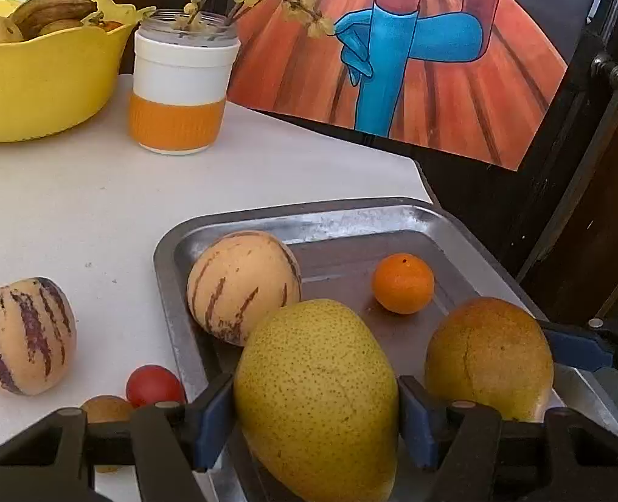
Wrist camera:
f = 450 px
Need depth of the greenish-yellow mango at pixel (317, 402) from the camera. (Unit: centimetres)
11.5
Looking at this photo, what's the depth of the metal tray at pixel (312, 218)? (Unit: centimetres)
27.8
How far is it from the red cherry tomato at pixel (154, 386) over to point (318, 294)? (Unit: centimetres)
11.0
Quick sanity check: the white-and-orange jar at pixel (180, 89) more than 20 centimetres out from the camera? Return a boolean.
true
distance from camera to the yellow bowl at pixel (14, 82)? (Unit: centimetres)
24.5
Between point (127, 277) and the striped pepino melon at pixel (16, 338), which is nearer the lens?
striped pepino melon at pixel (16, 338)
